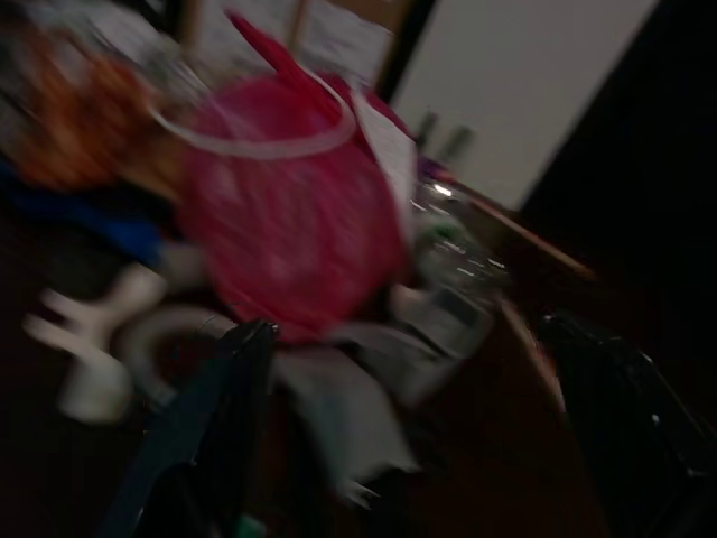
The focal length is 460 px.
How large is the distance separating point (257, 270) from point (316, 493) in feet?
0.41

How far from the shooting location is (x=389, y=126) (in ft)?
1.10

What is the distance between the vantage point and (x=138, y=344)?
236 mm

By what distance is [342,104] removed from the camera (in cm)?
32.0

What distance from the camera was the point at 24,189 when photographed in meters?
0.29

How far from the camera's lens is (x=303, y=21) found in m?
0.52

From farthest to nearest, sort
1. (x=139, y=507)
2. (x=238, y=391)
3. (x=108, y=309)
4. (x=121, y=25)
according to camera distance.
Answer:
(x=121, y=25)
(x=108, y=309)
(x=238, y=391)
(x=139, y=507)

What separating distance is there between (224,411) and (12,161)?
30.7 centimetres

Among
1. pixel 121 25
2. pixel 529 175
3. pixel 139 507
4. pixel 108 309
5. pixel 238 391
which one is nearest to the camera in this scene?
pixel 139 507

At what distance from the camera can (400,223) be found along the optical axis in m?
0.30

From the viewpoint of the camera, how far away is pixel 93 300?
0.25 meters

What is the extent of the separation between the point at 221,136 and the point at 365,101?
11.5 cm

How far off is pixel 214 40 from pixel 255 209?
14.42 inches

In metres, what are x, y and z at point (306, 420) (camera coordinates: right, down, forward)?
(-0.030, 0.079, 0.237)

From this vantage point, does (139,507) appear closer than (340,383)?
Yes

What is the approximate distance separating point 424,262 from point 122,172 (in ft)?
0.80

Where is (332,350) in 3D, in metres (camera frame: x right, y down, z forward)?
(-0.020, 0.050, 0.284)

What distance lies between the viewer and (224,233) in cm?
27.1

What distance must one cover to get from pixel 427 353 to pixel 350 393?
0.07m

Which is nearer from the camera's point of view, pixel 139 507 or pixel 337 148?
pixel 139 507

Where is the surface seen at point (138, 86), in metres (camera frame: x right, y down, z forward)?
(-0.144, -0.117, 0.288)

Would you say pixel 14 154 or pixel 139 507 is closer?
pixel 139 507

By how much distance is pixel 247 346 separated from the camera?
89 millimetres
